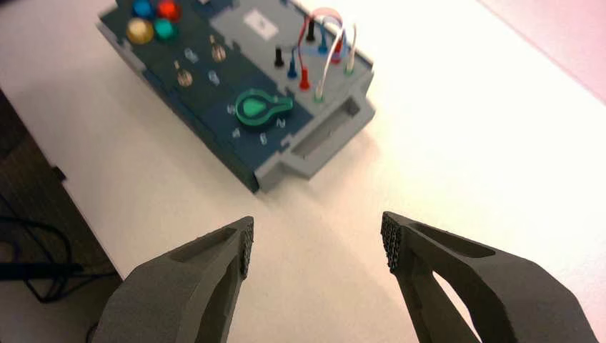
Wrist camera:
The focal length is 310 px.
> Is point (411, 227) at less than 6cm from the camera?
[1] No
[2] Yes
1
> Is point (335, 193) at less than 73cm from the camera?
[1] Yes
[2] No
1
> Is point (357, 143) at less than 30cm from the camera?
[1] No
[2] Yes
1
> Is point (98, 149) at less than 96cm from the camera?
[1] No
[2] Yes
2
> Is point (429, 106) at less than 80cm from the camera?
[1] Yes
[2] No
1
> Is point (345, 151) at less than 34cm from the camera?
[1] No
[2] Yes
1
